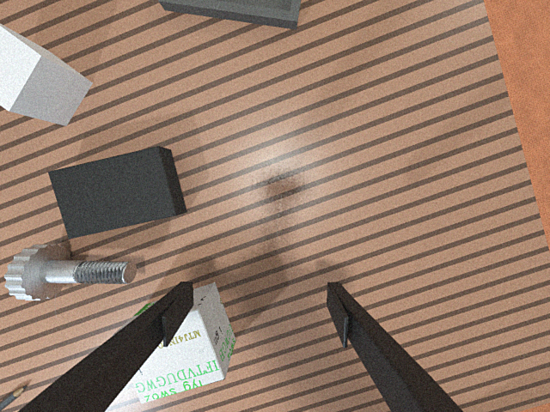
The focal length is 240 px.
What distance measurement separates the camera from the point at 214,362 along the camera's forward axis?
0.189 metres

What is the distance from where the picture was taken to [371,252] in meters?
0.228

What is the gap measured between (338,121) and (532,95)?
1.236 m

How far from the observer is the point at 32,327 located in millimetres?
243

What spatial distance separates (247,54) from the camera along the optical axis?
0.212 metres

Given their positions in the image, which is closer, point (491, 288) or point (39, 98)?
point (39, 98)

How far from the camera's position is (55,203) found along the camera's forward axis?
0.230m

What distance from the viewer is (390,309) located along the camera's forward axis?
23.4 cm

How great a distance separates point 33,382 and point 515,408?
49.7 cm

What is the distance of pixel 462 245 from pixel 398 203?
0.244 feet

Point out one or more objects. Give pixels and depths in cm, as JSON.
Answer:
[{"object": "cube", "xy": [38, 81], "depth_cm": 17.9}, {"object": "bolt", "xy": [48, 269], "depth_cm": 20.2}, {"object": "box", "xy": [118, 191], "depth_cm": 20.2}]

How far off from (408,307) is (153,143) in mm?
291

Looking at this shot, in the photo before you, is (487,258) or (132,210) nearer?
(132,210)

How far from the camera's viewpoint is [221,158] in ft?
0.729

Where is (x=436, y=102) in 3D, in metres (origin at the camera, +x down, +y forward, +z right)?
(-0.093, 0.213, 0.145)

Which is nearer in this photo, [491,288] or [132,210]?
[132,210]

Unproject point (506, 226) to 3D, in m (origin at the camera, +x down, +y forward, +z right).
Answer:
(0.019, 0.223, 0.217)

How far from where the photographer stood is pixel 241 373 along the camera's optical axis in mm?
244
